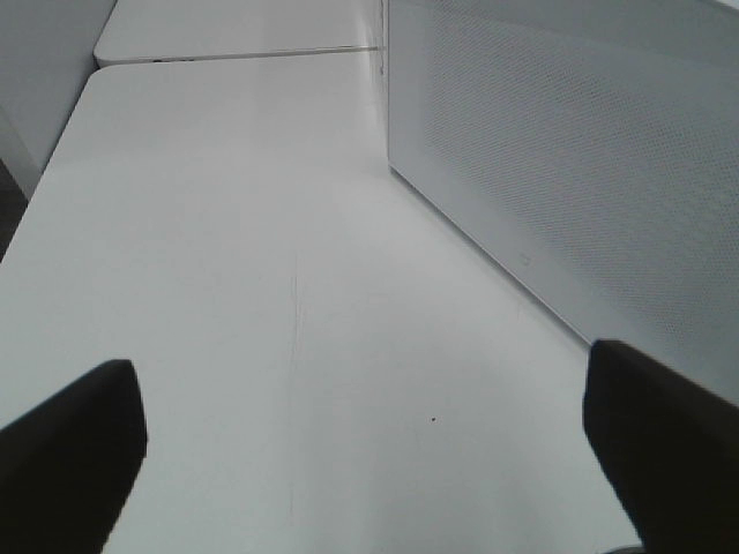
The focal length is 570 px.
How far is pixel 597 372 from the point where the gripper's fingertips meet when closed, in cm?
4.7

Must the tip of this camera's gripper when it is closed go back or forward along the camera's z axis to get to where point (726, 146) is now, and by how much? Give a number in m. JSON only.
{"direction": "forward", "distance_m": 0.140}

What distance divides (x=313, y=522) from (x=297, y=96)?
46.2cm

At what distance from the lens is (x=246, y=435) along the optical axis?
382 millimetres

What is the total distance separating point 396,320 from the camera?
439mm

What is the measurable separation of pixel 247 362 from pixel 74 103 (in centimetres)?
43.3

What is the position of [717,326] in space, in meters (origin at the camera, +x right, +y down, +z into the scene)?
(0.187, 0.040, 0.307)

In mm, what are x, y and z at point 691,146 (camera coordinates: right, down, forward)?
(155, -51, 276)

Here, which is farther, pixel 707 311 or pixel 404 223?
pixel 404 223

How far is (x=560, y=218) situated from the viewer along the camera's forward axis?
1.241 feet

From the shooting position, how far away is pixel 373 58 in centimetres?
70.1

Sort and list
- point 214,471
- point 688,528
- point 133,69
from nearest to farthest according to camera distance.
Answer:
point 688,528
point 214,471
point 133,69

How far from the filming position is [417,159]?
50.8 centimetres

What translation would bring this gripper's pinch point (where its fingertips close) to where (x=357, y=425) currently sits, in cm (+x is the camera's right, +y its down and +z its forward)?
(-0.7, 8.5, 26.3)

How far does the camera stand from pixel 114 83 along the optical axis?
0.69 m

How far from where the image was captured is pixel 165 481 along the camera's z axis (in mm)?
364

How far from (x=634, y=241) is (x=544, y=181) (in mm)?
71

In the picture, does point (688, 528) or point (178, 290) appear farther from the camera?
point (178, 290)

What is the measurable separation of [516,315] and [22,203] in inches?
19.83

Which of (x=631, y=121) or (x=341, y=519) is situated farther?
(x=341, y=519)

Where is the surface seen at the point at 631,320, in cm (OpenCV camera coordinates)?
(16.7, 4.3, 36.3)

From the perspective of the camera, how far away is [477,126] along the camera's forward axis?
41.3cm

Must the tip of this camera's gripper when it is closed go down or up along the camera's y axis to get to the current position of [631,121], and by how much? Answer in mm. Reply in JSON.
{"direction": "up", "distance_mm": 100}

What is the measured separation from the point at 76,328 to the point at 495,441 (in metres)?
0.33

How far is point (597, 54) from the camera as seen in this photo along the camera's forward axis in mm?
301

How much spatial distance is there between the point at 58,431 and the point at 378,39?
700 millimetres

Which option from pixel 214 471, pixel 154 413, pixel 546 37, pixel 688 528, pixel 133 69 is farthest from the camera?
pixel 133 69
